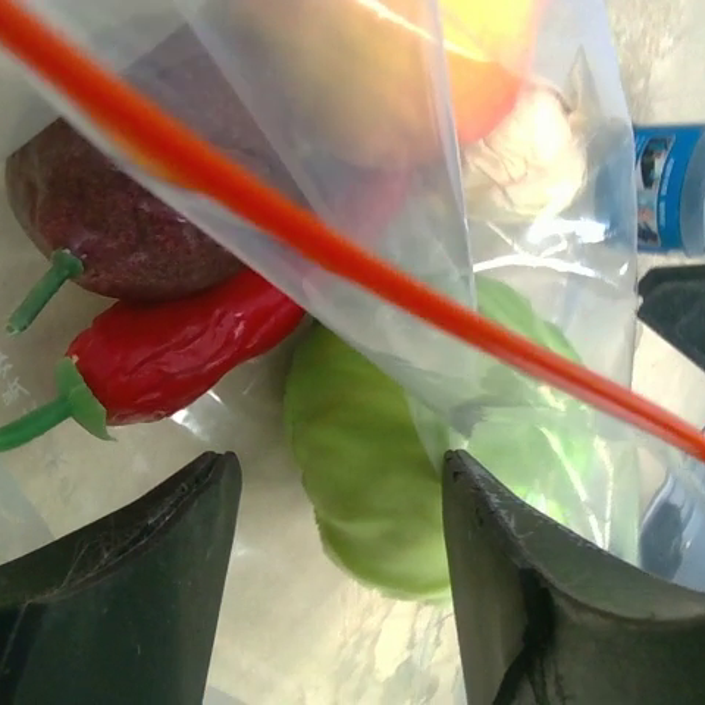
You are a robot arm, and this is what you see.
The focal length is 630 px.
- A hand reaching in from which edge of the photo is more likely to knock the red chili seen at (156, 353), right or left? Return JSON.
- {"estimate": "left"}
- To find the red chili seen at (156, 353) in a copy of this photo rotated 180 degrees, should you look on the left or right? Return JSON.
- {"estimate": "right"}
